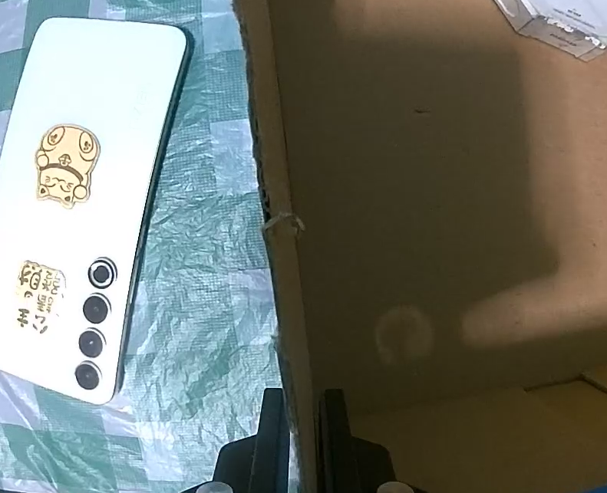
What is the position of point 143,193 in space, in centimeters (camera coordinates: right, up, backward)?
(-6.2, 2.1, -17.4)

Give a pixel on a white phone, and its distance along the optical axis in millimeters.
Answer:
[87, 191], 174 millimeters

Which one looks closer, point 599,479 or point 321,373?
point 599,479

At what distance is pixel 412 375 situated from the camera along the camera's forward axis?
18.2 cm

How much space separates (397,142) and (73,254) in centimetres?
13.7

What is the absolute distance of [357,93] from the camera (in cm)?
17.7

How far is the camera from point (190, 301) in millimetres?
181

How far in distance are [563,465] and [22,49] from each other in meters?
0.27

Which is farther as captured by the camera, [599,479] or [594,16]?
[594,16]

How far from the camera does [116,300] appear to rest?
17.6cm

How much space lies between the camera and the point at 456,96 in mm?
178

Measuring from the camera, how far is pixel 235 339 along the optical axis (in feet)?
0.60

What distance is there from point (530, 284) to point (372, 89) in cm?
10.3

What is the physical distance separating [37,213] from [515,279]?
0.658ft

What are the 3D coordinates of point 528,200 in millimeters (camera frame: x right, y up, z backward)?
(94, 20, -180)

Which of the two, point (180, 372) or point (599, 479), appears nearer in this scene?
point (599, 479)

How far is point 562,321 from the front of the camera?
0.18 metres

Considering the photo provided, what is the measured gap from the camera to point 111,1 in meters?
0.17
